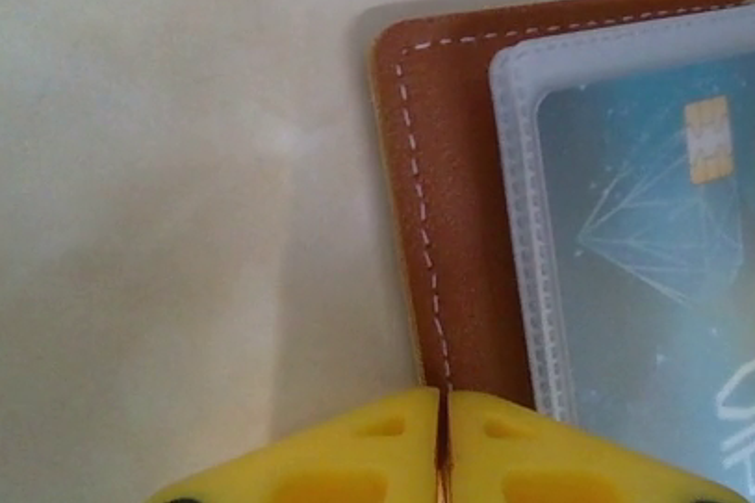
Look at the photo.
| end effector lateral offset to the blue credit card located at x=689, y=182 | 3.2cm right |
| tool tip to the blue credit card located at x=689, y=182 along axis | 1.6cm |
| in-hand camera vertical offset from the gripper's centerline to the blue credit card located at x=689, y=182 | 2.7cm up |
